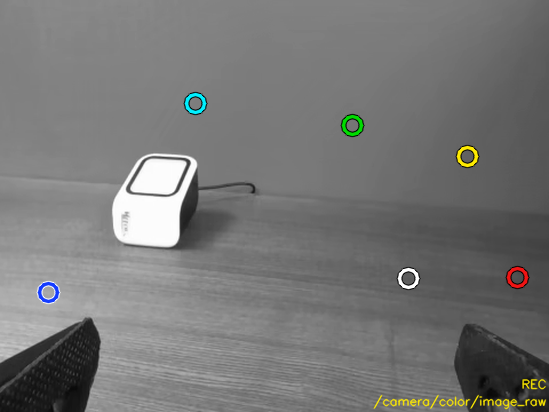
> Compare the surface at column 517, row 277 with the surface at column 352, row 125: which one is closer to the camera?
Pretty sure it's the surface at column 517, row 277.
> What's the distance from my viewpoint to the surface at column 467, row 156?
I'd estimate 57.0 cm.
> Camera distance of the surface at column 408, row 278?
About 43.3 cm.
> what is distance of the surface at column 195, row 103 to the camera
Approximately 59.0 cm.
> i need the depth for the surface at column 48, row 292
Approximately 39.8 cm.
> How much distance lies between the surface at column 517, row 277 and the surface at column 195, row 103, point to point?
Just about 50.9 cm.
